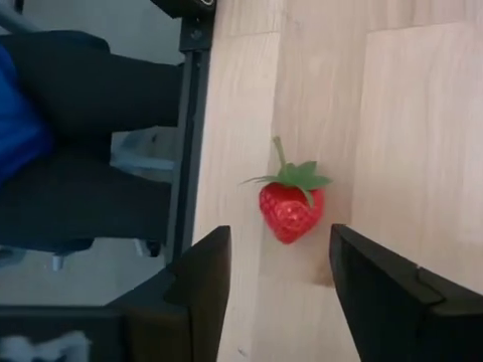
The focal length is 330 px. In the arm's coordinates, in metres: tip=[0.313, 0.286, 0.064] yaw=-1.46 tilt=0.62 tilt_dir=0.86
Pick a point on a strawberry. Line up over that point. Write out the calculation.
Strawberry: at (290, 209)
Going straight down, the gripper lands at: (313, 229)
Gap right in the picture ~ -0.008 m
Gap up in the picture ~ 0.009 m
Picture right, in the arm's axes = (cos(yaw), sin(yaw)) = (cos(-1.46), sin(-1.46)) = (0.111, -0.994)
Picture up, in the arm's axes = (-sin(yaw), cos(yaw)) = (0.994, 0.111)
Move = gap right * picture right + gap up * picture up = -0.008 * (0.111, -0.994) + 0.009 * (0.994, 0.111) = (0.008, 0.009) m
New position = tip + move = (0.313, 0.286) + (0.008, 0.009) = (0.321, 0.295) m
Distance to move = sqrt(0.008**2 + 0.009**2) = 0.012 m
Already lined up (within 0.02 m)? 0.012 < 0.02, so yes
